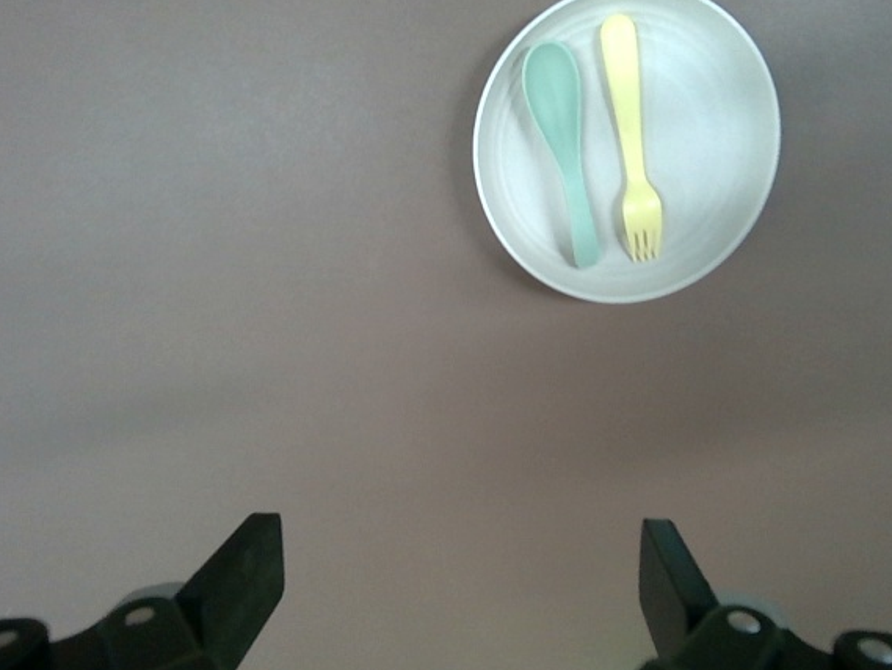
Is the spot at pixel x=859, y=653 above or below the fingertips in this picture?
Below.
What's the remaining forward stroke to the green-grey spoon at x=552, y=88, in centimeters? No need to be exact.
24 cm.
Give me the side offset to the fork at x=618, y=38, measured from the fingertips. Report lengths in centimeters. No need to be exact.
Right: 8 cm.
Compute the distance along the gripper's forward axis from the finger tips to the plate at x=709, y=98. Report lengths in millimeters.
256 mm.
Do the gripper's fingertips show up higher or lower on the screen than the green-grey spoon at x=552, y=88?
Lower.
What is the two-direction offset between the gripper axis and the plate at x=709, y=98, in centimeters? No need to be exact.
Right: 15 cm, then up: 19 cm.
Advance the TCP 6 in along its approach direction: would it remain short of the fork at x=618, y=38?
Yep.
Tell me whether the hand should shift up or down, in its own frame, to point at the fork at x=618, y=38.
Up.
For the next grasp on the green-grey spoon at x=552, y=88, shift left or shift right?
Right.
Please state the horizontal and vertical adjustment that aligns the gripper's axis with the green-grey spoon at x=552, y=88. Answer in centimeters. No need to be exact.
Right: 4 cm, then up: 19 cm.
